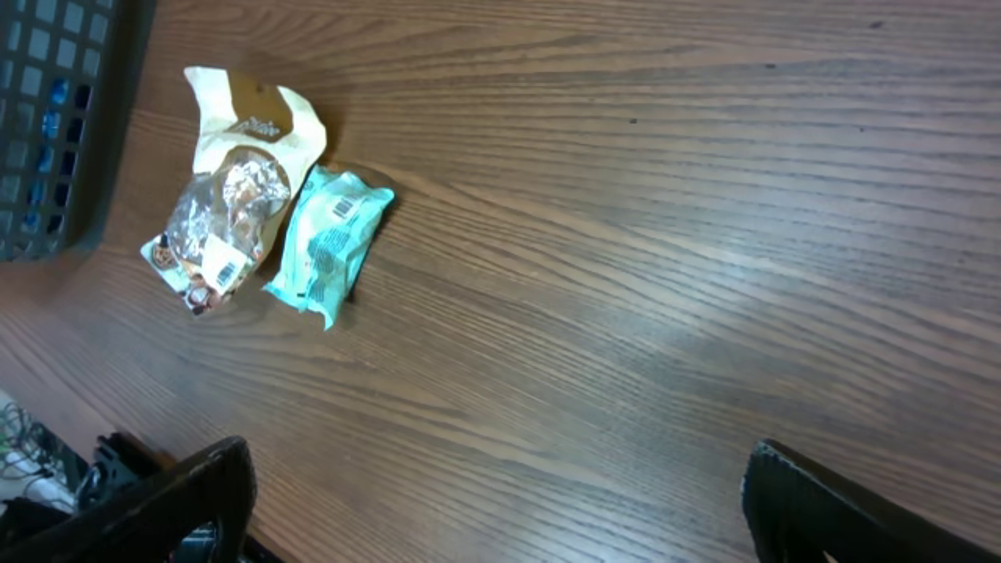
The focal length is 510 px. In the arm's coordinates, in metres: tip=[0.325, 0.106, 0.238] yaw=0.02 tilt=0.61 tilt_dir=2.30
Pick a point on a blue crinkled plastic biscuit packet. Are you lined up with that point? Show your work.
Blue crinkled plastic biscuit packet: pixel (338, 210)
Spot straight below the gripper: (662, 344)
Offset right in the picture ~ -0.239 m
Offset up in the picture ~ 0.097 m
Picture right, in the arm's axes = (cos(yaw), sin(yaw)) = (cos(0.02), sin(0.02)) = (1.000, 0.020)
Picture up, in the arm's axes = (-sin(yaw), cos(yaw)) = (-0.020, 1.000)
Move = offset right * picture right + offset up * picture up = -0.239 * (1.000, 0.020) + 0.097 * (-0.020, 1.000) = (-0.241, 0.092) m
New position = tip + move = (0.325, 0.106) + (-0.241, 0.092) = (0.084, 0.198) m
Distance to move = sqrt((-0.241)**2 + 0.092**2) = 0.258 m
Lined up (within 0.02 m)? 0.258 >= 0.02, so no
